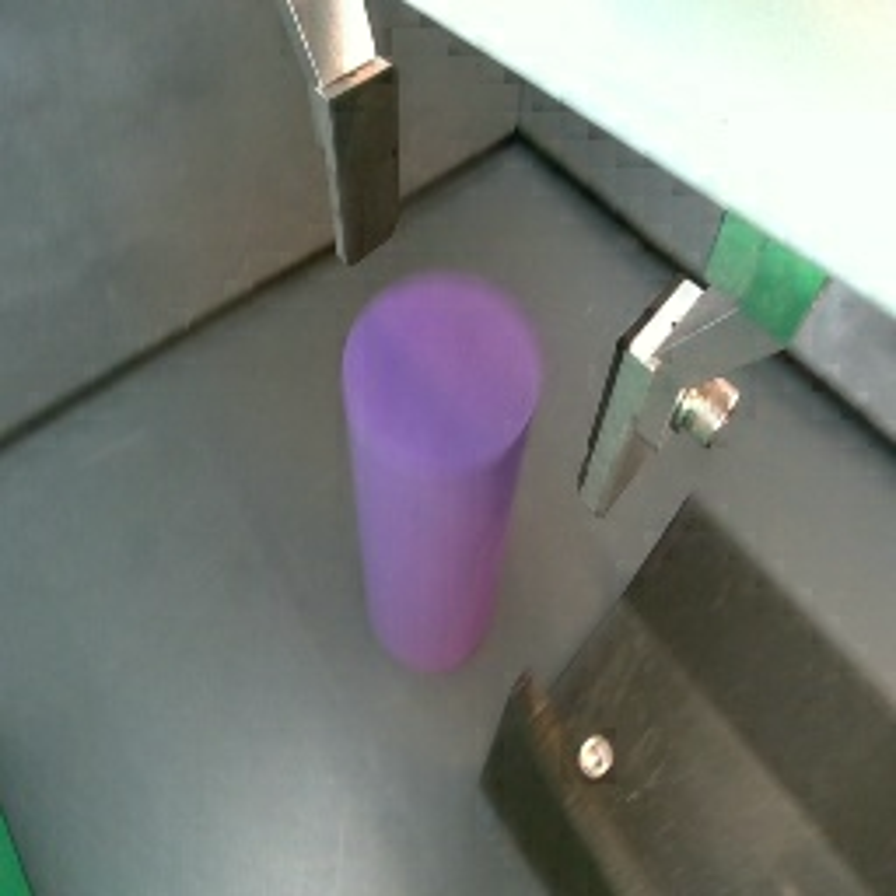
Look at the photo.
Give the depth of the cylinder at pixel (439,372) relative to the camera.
13.8 centimetres

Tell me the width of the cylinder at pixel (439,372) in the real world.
4.1 centimetres

